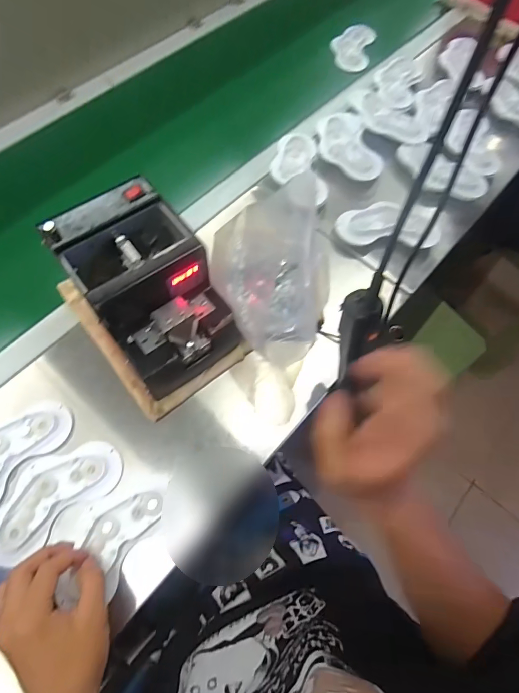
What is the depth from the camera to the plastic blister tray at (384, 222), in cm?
58.4
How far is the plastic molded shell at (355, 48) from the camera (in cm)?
79.2
